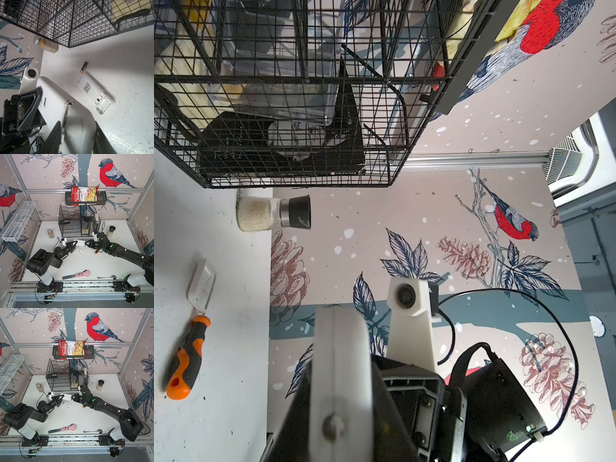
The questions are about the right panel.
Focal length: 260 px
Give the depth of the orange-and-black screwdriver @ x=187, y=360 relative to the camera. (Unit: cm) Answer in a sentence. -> Its depth is about 22.9 cm.
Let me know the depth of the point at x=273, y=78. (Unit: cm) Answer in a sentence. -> It's roughly 16.3 cm from the lens.
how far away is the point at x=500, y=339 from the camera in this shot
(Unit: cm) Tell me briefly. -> Close to 83.5 cm.
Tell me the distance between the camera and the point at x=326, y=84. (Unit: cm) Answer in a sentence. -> Its depth is about 17.8 cm.
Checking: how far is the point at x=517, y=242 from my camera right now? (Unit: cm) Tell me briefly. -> 92.3 cm, roughly.
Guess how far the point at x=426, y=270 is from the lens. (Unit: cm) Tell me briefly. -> Depth: 84.2 cm.
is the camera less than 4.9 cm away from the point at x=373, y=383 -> no
